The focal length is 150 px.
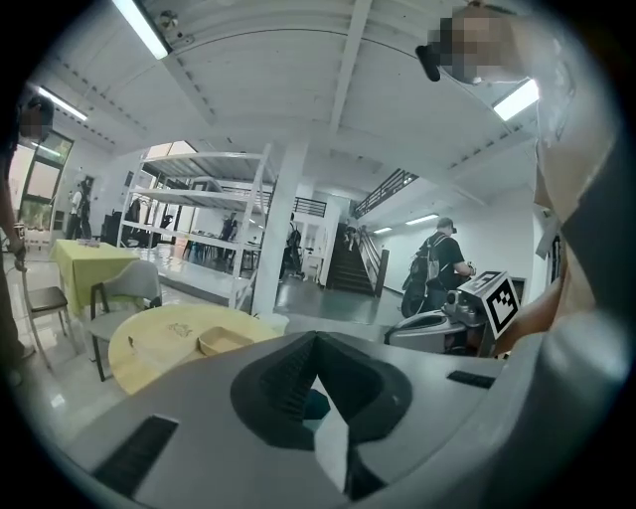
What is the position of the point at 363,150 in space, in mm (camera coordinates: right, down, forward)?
(625, -1428, 1802)

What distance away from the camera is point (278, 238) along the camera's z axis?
1653 mm

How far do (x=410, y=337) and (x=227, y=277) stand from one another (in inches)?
74.42

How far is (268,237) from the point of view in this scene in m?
1.634

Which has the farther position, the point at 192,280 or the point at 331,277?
the point at 331,277

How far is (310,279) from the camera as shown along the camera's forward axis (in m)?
4.521

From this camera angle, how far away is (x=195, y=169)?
1479 mm

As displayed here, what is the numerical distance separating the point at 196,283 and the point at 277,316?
84.4 cm

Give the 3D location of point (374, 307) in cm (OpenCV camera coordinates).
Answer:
(108.1, 106.2, 270.8)

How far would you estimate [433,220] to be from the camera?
11.969 feet

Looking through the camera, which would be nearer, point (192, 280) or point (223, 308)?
point (223, 308)

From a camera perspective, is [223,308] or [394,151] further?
[394,151]

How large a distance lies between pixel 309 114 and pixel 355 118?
0.619 m

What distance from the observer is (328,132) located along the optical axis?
5.699ft

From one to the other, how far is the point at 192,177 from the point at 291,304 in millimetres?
2416

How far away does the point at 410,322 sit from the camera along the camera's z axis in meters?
0.194

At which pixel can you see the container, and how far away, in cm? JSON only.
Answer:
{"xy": [224, 341], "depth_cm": 42.3}

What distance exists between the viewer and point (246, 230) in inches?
47.00
